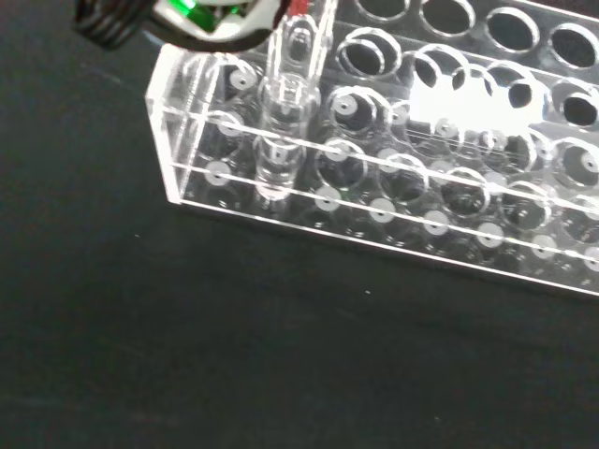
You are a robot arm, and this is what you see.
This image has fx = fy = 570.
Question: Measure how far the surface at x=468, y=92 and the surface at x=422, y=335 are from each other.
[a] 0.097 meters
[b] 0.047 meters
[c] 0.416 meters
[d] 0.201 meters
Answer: a

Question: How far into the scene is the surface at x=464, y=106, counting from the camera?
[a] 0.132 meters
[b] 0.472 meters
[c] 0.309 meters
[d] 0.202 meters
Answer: d

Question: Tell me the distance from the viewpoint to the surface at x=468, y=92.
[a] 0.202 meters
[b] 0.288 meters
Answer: a

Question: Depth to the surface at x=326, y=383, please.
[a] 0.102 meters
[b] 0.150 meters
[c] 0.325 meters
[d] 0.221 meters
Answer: d

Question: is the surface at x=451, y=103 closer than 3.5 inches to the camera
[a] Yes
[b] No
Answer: b

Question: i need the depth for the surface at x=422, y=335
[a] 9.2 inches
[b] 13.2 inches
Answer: a

